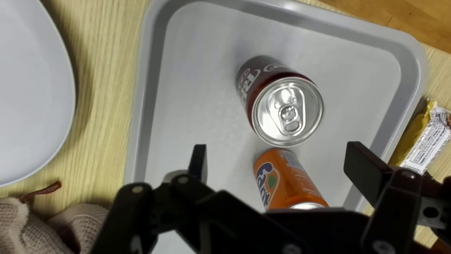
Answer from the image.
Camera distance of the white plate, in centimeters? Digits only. 26.9
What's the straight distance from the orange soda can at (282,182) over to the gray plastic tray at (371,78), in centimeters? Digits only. 15.8
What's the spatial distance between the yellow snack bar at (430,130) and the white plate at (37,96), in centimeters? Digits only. 43.3
